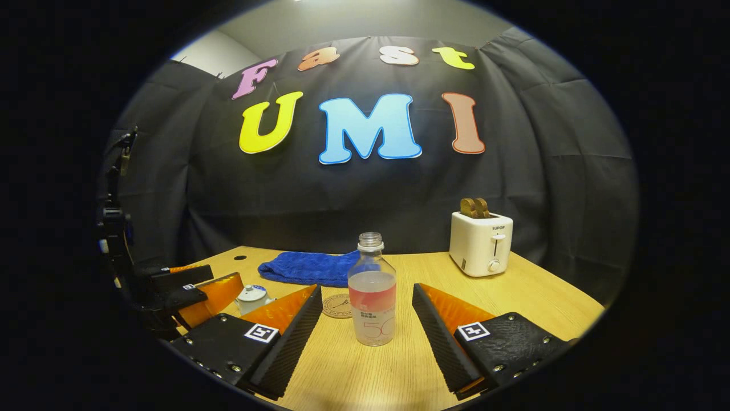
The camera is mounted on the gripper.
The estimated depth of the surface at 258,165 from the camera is 70.6 centimeters.
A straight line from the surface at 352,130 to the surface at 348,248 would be 50.3 centimeters long.
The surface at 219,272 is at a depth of 45.9 centimeters.
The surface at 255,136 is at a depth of 69.3 centimeters.
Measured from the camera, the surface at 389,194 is 62.1 centimeters away.
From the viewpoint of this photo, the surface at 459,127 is 55.0 centimeters away.
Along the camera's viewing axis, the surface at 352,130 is 62.5 centimeters out.
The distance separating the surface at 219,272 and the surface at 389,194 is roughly 69.4 centimeters.
